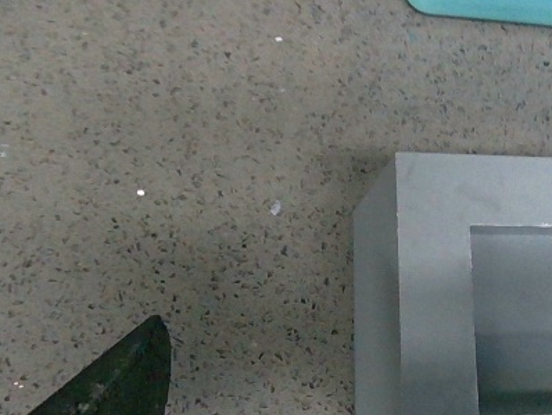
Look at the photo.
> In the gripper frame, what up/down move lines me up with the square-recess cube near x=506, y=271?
Down: 2.4 centimetres.
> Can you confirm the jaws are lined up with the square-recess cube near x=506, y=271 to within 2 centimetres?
No.
